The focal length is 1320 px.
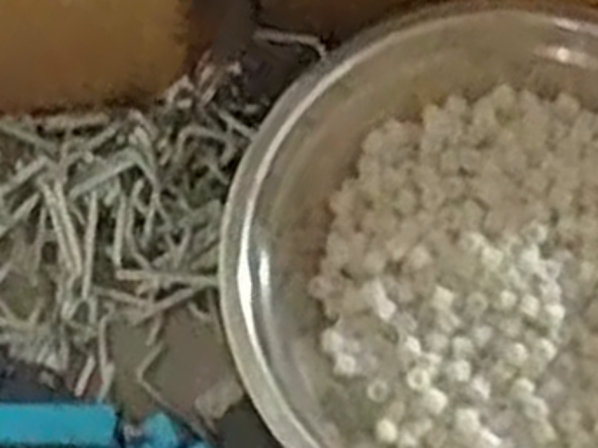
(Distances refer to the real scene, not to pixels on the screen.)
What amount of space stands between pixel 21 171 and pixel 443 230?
0.20 m

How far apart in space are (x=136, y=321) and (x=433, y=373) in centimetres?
14.2

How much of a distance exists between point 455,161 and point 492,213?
31 millimetres

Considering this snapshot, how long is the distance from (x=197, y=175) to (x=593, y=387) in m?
0.21

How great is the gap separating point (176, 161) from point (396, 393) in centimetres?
14.9

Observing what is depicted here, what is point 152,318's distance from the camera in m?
0.63

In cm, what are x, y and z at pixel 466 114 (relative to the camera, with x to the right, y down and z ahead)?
(7.9, -5.2, 62.4)

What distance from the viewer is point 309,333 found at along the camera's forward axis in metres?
0.62

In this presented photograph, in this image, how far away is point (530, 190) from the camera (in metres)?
0.62

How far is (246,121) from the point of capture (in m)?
0.64

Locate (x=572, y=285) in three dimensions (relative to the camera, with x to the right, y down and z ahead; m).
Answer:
(0.126, 0.028, 0.601)

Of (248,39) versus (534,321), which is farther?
(248,39)

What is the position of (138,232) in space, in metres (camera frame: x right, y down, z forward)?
(-0.074, 0.004, 0.622)

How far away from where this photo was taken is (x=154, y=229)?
2.035 feet

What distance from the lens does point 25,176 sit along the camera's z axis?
63.7 centimetres

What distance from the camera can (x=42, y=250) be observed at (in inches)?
25.10

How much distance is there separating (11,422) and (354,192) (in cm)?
18.9

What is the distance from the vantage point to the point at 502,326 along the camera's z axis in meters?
0.60

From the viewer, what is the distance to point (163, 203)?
62.3cm
